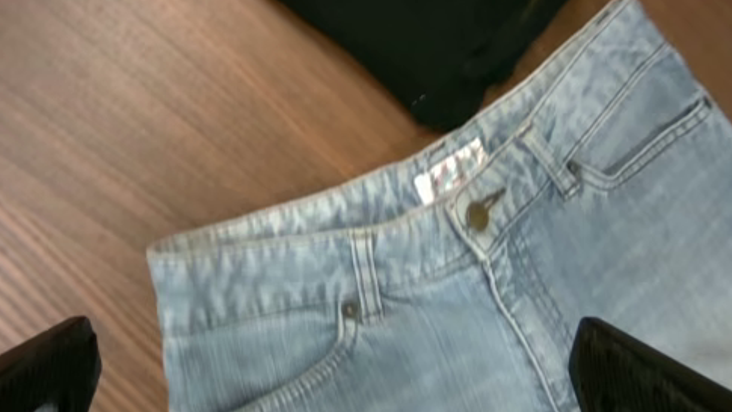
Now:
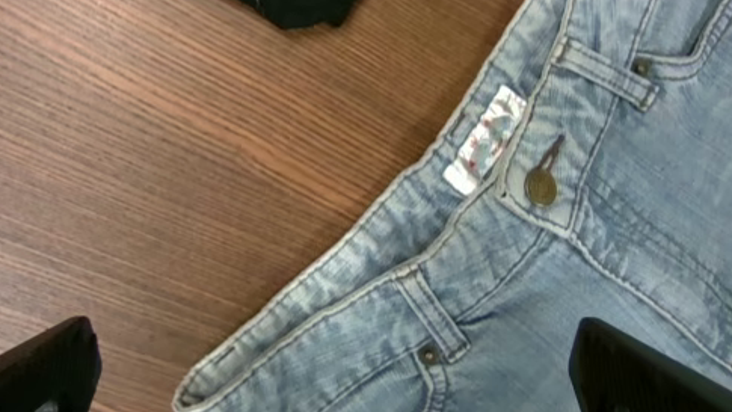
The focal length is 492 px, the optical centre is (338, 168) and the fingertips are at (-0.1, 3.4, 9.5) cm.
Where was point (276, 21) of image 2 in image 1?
[420, 118]
